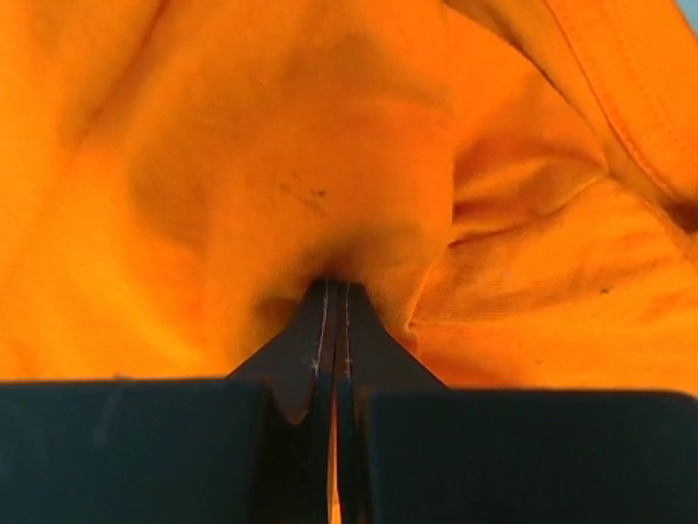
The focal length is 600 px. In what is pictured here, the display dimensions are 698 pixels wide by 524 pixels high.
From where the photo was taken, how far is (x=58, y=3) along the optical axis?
0.123m

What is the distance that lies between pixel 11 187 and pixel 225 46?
0.067 metres

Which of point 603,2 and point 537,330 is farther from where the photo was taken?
point 537,330

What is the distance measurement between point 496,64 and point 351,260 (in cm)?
5.2

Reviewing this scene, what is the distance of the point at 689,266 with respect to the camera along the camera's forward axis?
0.424 feet

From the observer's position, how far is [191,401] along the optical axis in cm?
3.5

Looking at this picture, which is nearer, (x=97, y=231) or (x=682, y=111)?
(x=682, y=111)

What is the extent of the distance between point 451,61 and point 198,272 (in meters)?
0.078

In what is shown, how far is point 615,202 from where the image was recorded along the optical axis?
0.411 feet

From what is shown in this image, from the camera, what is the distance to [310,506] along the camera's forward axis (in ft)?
0.209

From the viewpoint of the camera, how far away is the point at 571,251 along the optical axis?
5.13 inches

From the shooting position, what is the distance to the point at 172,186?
14.1 centimetres

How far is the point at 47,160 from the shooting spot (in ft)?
0.468

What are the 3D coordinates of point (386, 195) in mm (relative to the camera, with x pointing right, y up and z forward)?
(8, 15, 129)

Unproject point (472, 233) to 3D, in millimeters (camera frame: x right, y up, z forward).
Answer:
(28, 7, 133)

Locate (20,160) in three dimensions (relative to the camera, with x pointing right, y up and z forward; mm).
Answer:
(-80, 25, 143)

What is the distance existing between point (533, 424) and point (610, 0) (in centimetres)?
11.0

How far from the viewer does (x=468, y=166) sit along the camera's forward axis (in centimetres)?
12.8

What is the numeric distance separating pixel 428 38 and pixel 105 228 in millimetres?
88

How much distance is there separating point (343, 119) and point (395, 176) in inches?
0.66

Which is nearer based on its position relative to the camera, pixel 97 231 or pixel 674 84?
pixel 674 84
